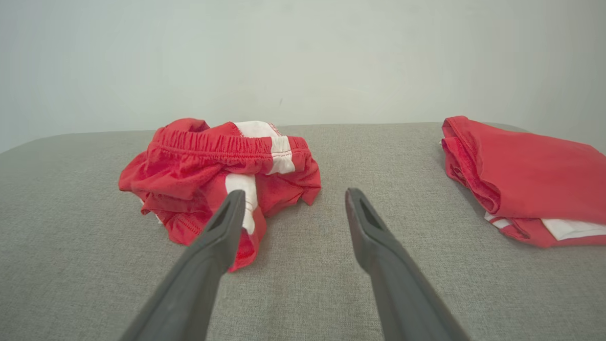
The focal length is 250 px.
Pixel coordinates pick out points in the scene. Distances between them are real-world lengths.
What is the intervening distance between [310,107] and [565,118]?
597 millimetres

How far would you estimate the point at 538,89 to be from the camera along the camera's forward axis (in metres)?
0.545

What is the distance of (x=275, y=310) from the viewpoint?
0.172 meters

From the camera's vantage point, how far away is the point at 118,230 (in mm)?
244

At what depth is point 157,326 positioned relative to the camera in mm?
53

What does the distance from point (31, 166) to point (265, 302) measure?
0.463 m

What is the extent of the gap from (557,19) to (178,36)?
786 millimetres

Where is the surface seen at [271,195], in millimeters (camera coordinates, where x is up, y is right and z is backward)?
(-22, -27, -217)

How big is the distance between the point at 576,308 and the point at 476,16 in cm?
54.9

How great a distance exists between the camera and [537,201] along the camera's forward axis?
203mm

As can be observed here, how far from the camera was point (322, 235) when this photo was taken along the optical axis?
22.2 cm

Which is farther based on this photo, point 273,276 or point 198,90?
point 198,90

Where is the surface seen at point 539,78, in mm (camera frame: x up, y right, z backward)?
(200, 513, -535)

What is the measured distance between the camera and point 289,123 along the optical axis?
0.647 m

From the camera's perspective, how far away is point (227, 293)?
0.184m

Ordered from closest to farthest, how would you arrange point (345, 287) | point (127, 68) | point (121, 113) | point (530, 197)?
point (345, 287), point (530, 197), point (127, 68), point (121, 113)

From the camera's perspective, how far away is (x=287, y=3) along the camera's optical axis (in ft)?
1.730

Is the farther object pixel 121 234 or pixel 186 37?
pixel 186 37

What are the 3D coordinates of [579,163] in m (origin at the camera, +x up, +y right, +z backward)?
(0.008, 0.281, -0.242)

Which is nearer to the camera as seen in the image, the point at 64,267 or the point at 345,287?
the point at 345,287

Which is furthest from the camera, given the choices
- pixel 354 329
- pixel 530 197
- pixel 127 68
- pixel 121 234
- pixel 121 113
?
pixel 121 113

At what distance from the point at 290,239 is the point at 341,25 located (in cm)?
48.5

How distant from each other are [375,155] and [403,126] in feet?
0.471
